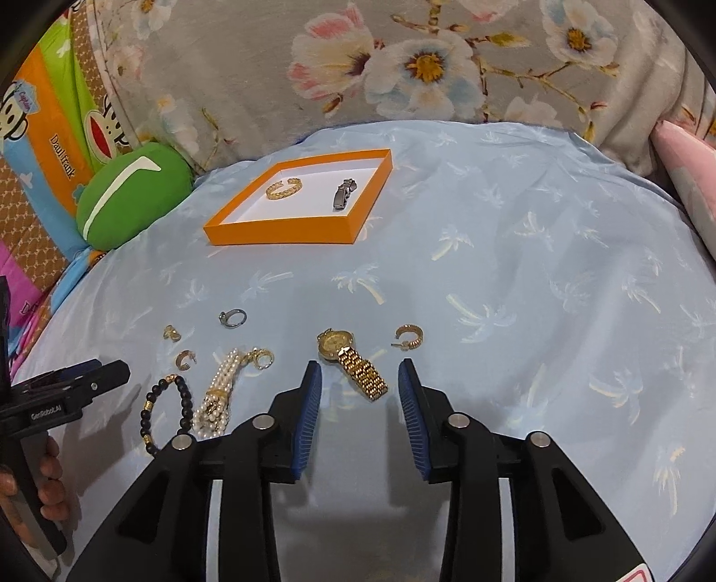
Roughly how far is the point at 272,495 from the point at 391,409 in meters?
0.080

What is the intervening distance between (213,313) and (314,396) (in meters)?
0.170

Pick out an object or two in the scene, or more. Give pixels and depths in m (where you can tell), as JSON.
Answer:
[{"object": "silver ring", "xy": [232, 318]}, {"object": "orange box", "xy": [278, 235], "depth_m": 0.283}, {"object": "black bead bracelet", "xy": [167, 414]}, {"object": "pearl bracelet", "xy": [219, 387]}, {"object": "gold watch", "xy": [354, 361], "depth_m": 0.159}, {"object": "green cushion", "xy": [132, 201], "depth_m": 0.464}]

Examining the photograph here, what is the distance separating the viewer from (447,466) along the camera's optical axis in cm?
6.3

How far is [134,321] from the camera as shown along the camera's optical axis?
24.3 centimetres

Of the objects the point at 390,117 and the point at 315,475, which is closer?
the point at 315,475

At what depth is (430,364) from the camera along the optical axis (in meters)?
0.157

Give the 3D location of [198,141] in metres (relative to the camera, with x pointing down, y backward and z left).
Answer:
(-0.393, -0.515, 0.398)

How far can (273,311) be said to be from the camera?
0.700 feet

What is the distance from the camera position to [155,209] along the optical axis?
49.8 centimetres

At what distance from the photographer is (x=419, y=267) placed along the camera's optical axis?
22.4 cm

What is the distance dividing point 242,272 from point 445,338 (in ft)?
0.677

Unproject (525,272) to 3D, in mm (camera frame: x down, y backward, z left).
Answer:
(-23, -194, -133)

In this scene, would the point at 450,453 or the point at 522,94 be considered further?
the point at 522,94

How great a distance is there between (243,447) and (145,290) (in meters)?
0.340

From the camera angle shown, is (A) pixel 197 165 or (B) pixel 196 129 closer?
(B) pixel 196 129

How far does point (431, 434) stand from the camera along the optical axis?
7.5cm

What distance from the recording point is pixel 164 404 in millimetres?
160
